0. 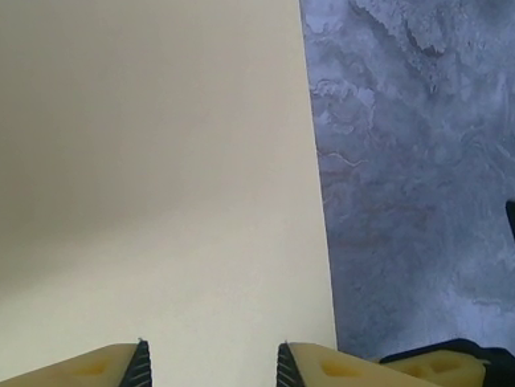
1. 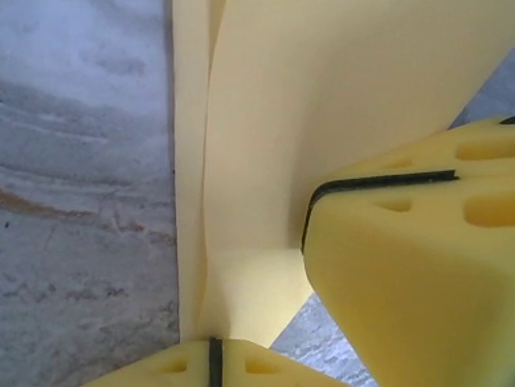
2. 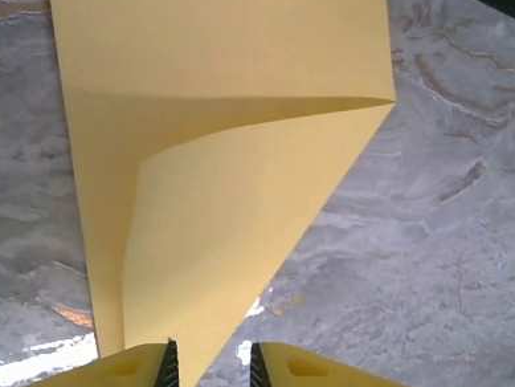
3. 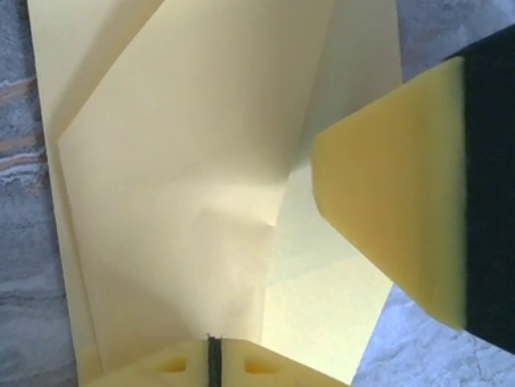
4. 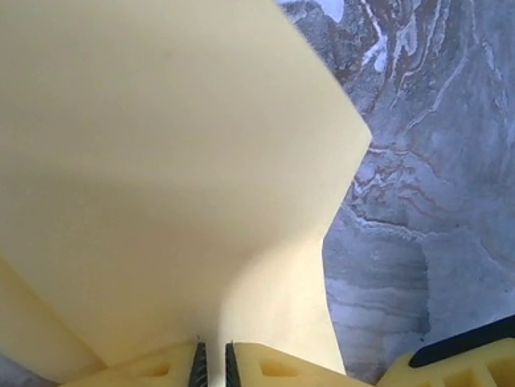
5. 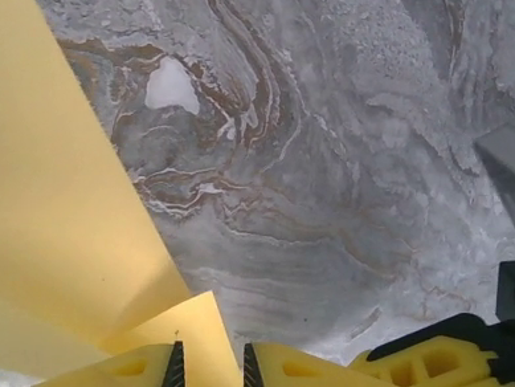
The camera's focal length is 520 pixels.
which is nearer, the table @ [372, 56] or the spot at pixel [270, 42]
spot at pixel [270, 42]
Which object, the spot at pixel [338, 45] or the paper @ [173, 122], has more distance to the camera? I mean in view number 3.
spot at pixel [338, 45]
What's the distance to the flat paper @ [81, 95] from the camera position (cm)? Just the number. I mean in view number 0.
12.1
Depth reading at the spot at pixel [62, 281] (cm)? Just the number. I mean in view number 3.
8.2
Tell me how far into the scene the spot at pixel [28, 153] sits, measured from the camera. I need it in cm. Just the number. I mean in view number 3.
7.7
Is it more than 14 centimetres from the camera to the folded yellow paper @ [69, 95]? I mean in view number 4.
No
